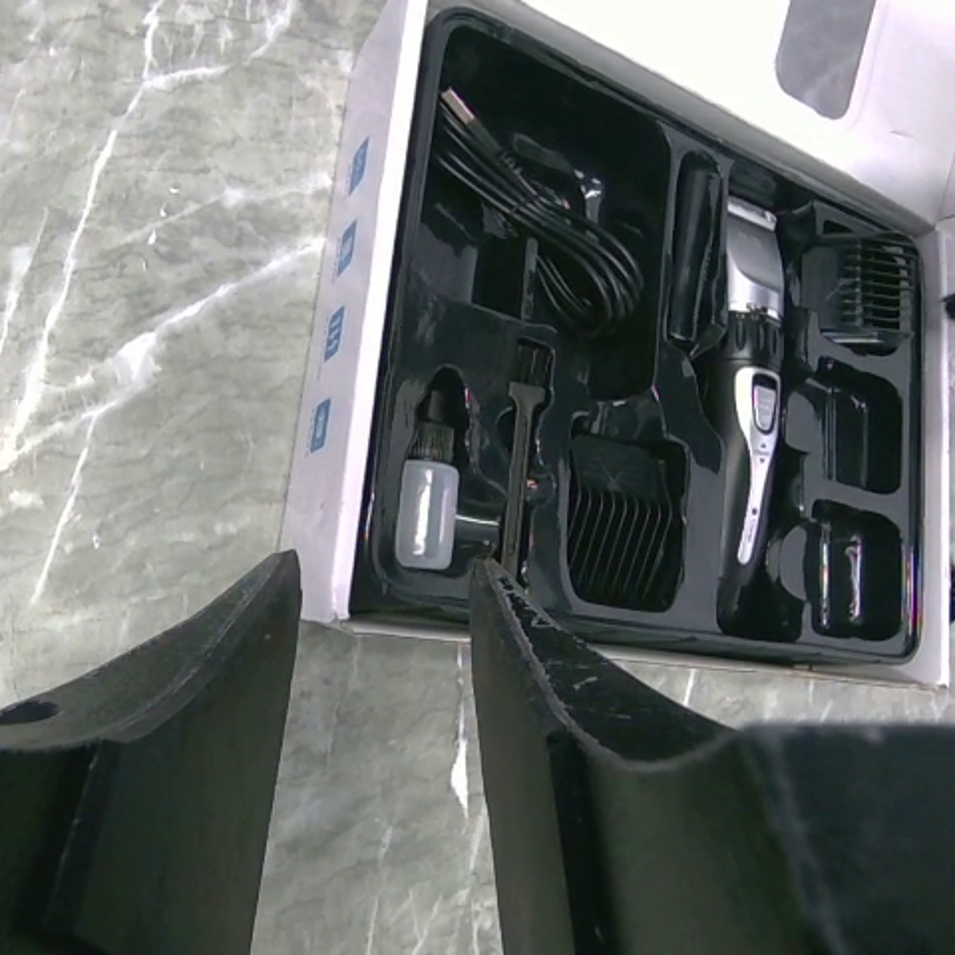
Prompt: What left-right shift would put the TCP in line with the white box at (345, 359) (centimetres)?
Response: 1.6 centimetres left.

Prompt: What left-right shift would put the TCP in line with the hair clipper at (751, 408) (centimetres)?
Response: 13.3 centimetres right.

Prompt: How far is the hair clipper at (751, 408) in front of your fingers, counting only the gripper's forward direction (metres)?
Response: 0.132 metres.

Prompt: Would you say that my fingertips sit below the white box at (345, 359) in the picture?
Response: Yes.

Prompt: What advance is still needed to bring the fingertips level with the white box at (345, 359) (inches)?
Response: 3.6 inches.

